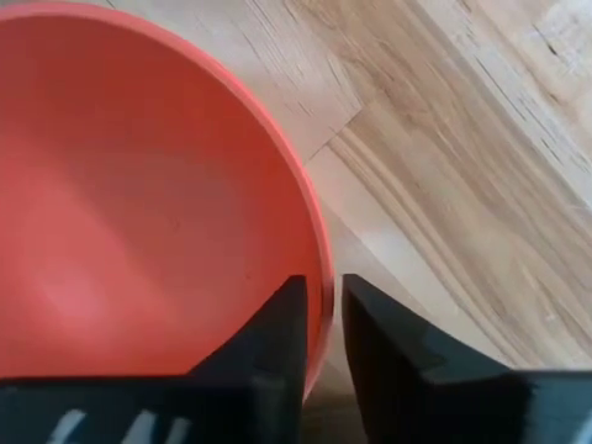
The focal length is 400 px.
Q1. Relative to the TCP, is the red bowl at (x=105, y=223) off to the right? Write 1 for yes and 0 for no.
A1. 0

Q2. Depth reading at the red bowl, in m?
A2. 0.164 m.

